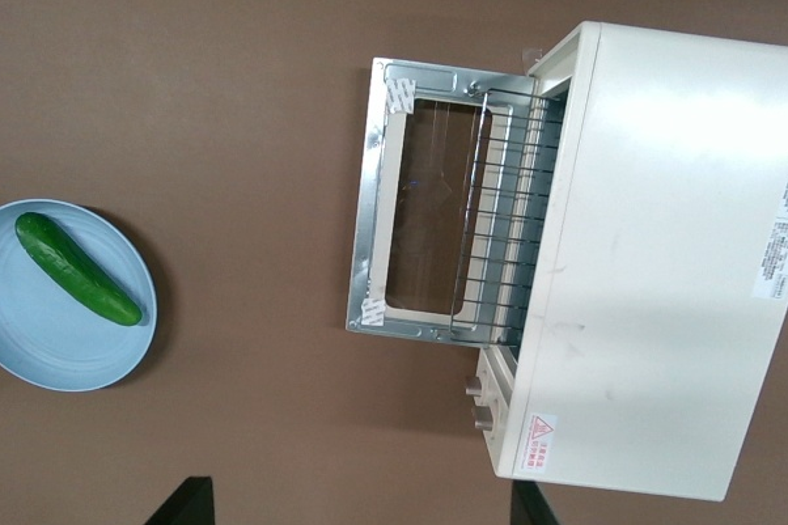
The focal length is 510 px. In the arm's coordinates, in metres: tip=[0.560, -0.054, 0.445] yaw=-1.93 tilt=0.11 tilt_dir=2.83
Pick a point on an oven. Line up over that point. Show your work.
Oven: at (660, 254)
Going straight down, the gripper lands at: (394, 263)
Error right in the picture ≈ 0.203 m
Error up in the picture ≈ 0.034 m
Picture right, in the arm's axes = (cos(yaw), sin(yaw)) = (cos(-1.93), sin(-1.93)) = (-0.352, -0.936)
Picture up, in the arm's axes = (-sin(yaw), cos(yaw)) = (0.936, -0.352)
Move = error right × picture right + error up × picture up = 0.203 × (-0.352, -0.936) + 0.034 × (0.936, -0.352) = (-0.040, -0.202) m
New position = tip + move = (0.560, -0.054) + (-0.040, -0.202) = (0.520, -0.256) m
Length of the move = √((-0.040)² + (-0.202)²) = 0.206 m
Lined up to begin with (within 0.02 m)? 0.206 ≥ 0.02, so no
